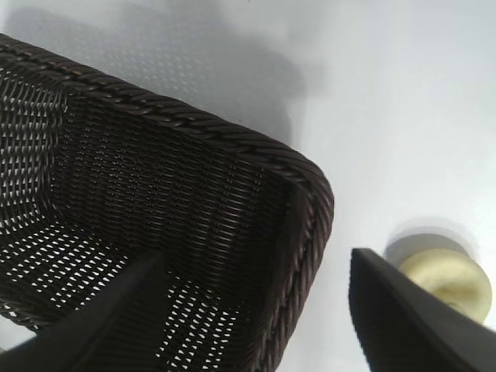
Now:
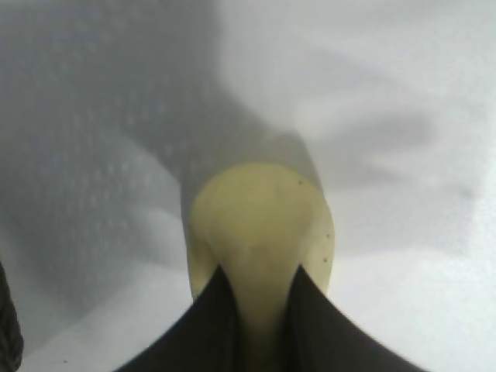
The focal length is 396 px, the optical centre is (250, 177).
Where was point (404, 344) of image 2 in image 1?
out of view
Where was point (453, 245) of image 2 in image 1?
out of view
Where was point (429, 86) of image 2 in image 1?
out of view
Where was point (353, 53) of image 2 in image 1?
out of view
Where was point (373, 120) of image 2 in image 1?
out of view
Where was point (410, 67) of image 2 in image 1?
out of view
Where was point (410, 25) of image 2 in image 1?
out of view
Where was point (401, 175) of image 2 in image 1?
out of view
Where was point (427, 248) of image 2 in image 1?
out of view
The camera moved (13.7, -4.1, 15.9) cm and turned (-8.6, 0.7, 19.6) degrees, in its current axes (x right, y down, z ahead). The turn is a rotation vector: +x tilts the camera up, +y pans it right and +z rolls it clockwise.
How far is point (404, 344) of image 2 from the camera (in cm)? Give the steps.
Same point in image 1: out of view, so can't triangulate
Depth by eye ≈ 14.0 cm
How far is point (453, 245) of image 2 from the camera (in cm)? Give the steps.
Same point in image 1: out of view, so can't triangulate
Depth by eye ≈ 12.6 cm
